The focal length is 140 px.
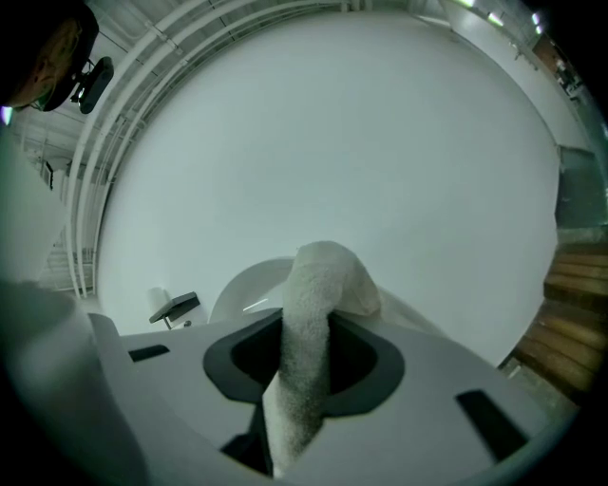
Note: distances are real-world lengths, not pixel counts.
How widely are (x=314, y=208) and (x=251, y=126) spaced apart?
35.1 cm

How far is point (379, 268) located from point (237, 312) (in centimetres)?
30.6

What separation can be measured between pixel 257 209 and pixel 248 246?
0.102m

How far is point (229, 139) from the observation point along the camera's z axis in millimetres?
389

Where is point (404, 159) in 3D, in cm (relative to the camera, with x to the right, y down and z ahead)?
(25.1, -20.3, 29.7)

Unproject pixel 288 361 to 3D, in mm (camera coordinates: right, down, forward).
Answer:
(-12, 86, 83)

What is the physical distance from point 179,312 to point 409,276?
73.2 centimetres

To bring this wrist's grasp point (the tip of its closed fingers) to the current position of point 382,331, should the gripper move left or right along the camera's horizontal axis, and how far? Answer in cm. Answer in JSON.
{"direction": "right", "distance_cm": 4.9}

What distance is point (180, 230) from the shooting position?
42.3 cm

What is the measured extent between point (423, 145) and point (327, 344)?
1.613 feet

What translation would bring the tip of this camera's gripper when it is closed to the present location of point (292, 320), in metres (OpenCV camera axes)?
(-0.003, 0.004, -0.014)

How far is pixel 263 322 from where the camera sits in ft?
0.263

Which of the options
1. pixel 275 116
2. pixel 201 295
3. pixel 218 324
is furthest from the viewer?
pixel 201 295

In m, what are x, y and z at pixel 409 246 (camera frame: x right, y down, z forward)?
(0.245, 0.016, 0.296)

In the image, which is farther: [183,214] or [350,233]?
[183,214]

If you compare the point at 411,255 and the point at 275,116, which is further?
the point at 275,116

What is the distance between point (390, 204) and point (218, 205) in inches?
18.45

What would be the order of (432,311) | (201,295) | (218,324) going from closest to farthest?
(218,324), (432,311), (201,295)

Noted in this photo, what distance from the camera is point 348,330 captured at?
0.241 ft

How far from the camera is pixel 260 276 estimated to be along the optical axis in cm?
20.7

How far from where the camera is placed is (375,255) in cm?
31.1

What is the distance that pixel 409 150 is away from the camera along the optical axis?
293 mm

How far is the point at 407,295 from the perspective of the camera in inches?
11.60

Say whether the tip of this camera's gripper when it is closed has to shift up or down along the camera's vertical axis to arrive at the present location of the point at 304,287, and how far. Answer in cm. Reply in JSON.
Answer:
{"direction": "up", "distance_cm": 1.9}

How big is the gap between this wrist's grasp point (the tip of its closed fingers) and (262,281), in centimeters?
12.1

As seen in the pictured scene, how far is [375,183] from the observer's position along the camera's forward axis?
0.311 m

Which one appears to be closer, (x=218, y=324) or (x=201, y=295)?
(x=218, y=324)
